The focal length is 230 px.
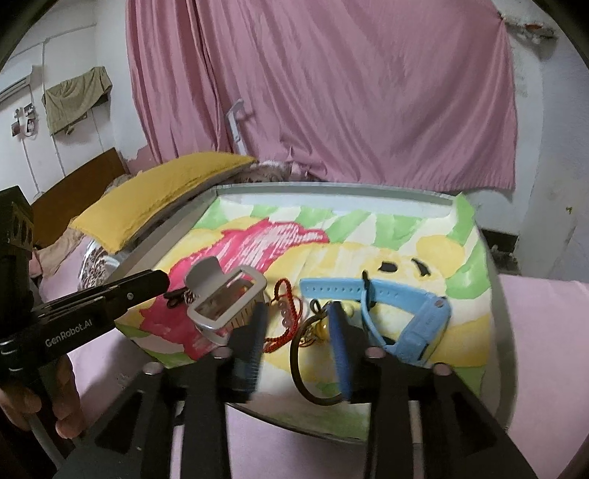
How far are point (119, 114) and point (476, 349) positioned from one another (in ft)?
8.689

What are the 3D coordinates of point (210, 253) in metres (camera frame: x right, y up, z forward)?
(-0.095, -0.015, 0.252)

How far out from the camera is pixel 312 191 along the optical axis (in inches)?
11.59

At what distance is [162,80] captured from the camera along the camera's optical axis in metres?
1.143

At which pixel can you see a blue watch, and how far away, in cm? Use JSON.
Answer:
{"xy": [403, 316], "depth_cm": 14.7}

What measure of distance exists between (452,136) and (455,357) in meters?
1.129

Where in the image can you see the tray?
(500,297)

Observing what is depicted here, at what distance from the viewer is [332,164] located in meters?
1.227

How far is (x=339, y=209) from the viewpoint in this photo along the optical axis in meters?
0.282

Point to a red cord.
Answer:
[285, 316]

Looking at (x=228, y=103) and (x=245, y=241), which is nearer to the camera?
(x=245, y=241)

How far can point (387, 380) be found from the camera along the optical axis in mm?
60

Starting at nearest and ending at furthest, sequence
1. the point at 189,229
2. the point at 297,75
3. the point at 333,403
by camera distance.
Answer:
1. the point at 333,403
2. the point at 189,229
3. the point at 297,75

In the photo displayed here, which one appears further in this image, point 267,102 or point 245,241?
point 267,102

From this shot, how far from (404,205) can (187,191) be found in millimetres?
536

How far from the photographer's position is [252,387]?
62 mm

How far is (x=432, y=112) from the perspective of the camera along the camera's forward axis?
2.665ft

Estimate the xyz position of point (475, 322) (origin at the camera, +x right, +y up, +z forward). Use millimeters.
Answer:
(131, -58, 121)

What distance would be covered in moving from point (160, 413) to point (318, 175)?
127.4cm

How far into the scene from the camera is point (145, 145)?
165.0cm
